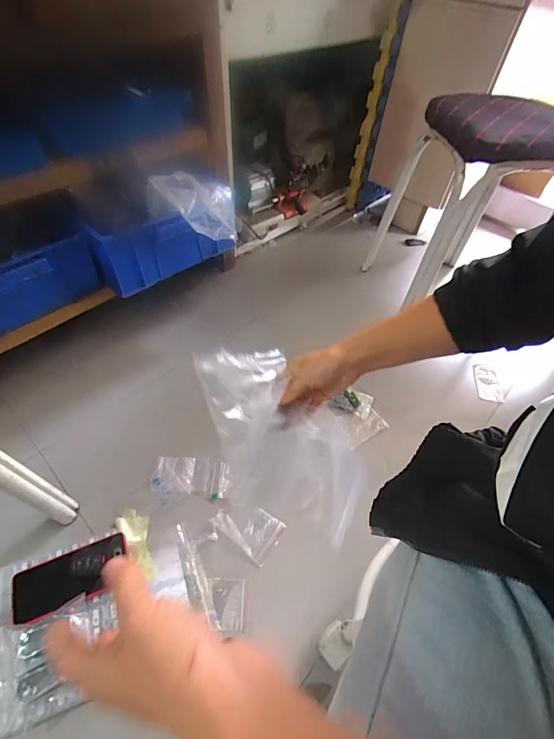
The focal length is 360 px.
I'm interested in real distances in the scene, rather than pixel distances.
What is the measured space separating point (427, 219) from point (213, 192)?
79.2 centimetres

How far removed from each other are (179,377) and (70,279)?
334mm

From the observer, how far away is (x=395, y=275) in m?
1.22

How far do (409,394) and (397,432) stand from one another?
10.1 cm

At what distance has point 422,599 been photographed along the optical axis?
248 millimetres

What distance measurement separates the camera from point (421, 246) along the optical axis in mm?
1237

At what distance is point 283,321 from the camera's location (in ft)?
3.84

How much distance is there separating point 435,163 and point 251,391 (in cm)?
98.2

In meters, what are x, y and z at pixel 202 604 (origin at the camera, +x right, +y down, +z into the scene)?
(-0.113, 0.356, 0.547)

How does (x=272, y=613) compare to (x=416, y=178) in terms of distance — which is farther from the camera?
(x=416, y=178)

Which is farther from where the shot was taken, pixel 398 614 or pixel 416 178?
pixel 416 178

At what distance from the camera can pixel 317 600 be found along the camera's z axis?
566 millimetres

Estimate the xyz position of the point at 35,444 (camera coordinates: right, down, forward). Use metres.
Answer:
(-0.513, 0.160, 0.769)

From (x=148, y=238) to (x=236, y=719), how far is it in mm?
812

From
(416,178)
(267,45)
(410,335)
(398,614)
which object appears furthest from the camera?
(416,178)

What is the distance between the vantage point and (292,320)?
3.899 ft

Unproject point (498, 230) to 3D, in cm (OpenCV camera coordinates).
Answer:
(80.7, -50.4, 131.6)

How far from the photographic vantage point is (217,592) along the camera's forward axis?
1.842 ft

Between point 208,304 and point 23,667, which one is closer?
point 23,667

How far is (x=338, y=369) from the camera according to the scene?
43.3cm

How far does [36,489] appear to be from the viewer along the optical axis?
0.54 meters

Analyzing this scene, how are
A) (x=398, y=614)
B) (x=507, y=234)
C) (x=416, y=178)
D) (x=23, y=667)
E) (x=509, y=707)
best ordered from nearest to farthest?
(x=509, y=707), (x=398, y=614), (x=23, y=667), (x=416, y=178), (x=507, y=234)

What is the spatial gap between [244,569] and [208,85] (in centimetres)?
91.5
